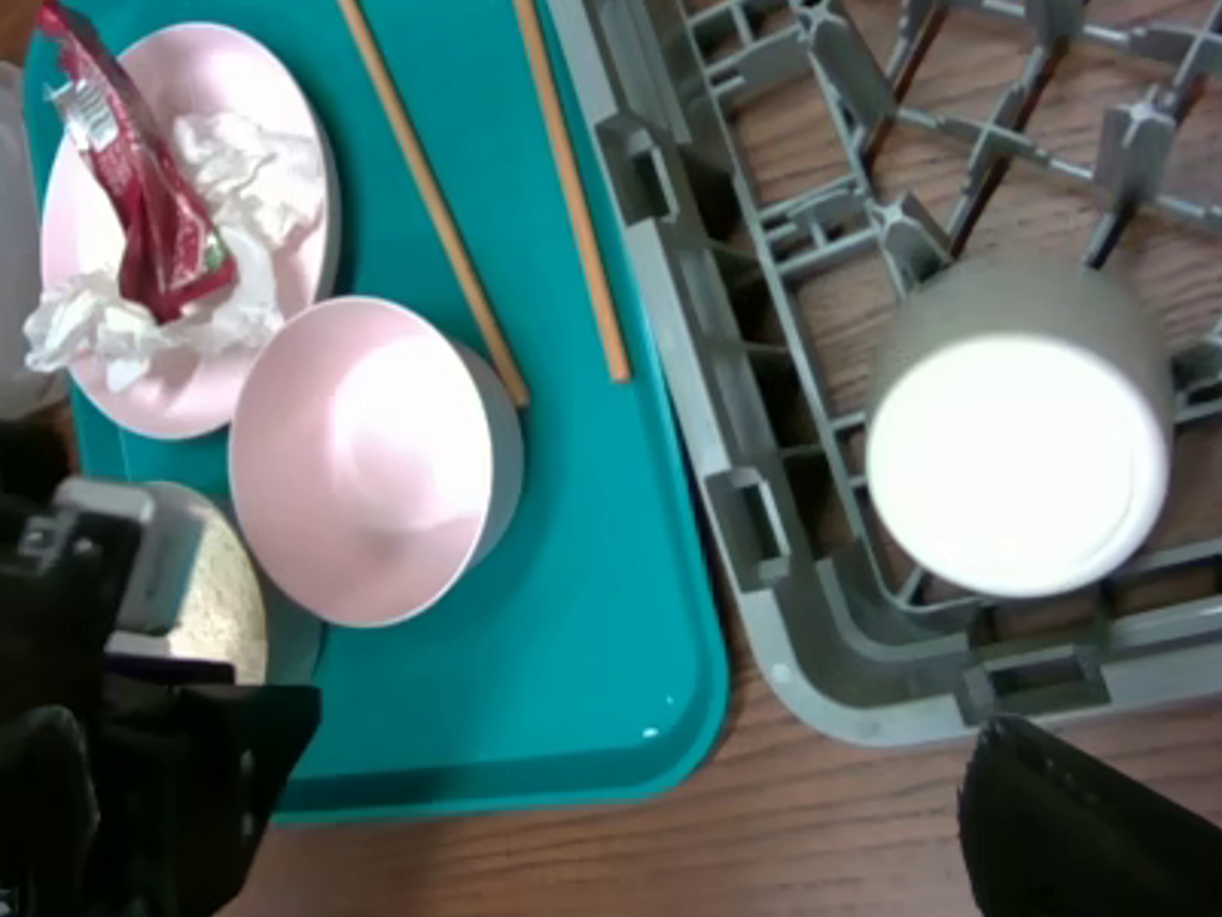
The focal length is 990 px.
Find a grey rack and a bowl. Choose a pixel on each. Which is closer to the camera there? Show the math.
Grey rack: pixel (891, 662), depth ≈ 25.6 cm
Bowl: pixel (379, 440), depth ≈ 40.5 cm
Comparison: 25.6 < 40.5
Answer: grey rack
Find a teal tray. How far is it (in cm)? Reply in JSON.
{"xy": [534, 699], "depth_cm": 38.3}
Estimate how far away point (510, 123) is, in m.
0.387
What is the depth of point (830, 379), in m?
0.326
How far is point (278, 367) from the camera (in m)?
0.391
